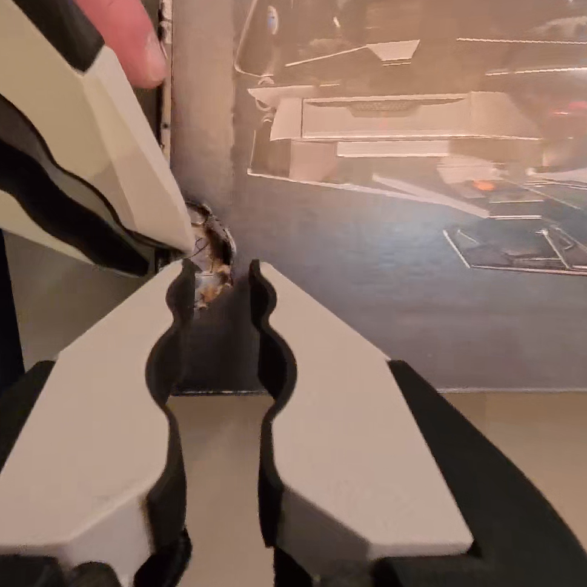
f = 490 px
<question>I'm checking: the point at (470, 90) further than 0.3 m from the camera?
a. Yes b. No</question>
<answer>b.</answer>
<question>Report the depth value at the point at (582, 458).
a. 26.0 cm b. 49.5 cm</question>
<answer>a.</answer>
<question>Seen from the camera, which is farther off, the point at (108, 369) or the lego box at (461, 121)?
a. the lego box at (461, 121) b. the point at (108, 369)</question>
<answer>a.</answer>
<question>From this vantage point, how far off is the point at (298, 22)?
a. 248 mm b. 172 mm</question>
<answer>b.</answer>
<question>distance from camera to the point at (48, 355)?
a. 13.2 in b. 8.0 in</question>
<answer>b.</answer>
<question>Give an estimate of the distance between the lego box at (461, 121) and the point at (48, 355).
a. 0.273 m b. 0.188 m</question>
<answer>b.</answer>
